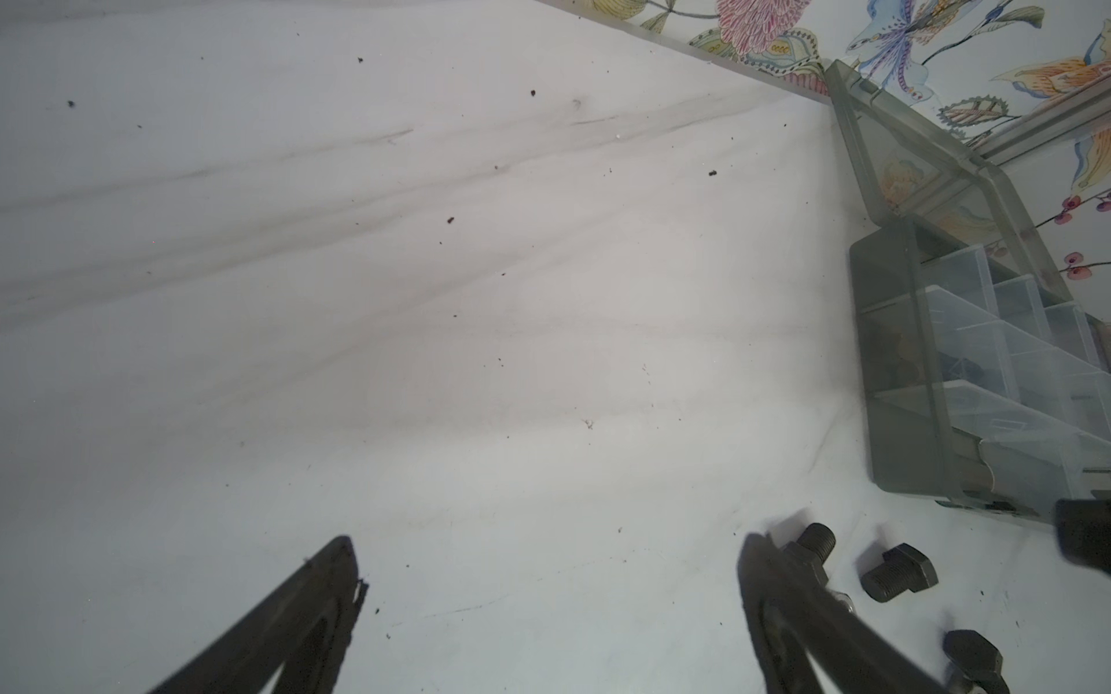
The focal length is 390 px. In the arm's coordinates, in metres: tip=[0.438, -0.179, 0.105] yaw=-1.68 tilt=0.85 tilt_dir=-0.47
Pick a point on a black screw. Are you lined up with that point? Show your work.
Black screw: pixel (904, 572)
Going straight down, the gripper lands at: (475, 519)
Error right in the picture ≈ 0.265 m
Error up in the picture ≈ -0.039 m
Picture right, in the arm's axes = (cos(yaw), sin(yaw)) = (cos(-1.68), sin(-1.68)) = (-0.109, -0.994)
Picture up, in the arm's axes = (-sin(yaw), cos(yaw)) = (0.994, -0.109)
Move = error right × picture right + error up × picture up = 0.265 × (-0.109, -0.994) + (-0.039) × (0.994, -0.109) = (-0.068, -0.259) m
Goal = tip + move = (0.438, -0.179) + (-0.068, -0.259) = (0.370, -0.438) m
Length of the move = √((-0.068)² + (-0.259)²) = 0.268 m
Lined up (within 0.02 m)? 0.268 ≥ 0.02, so no
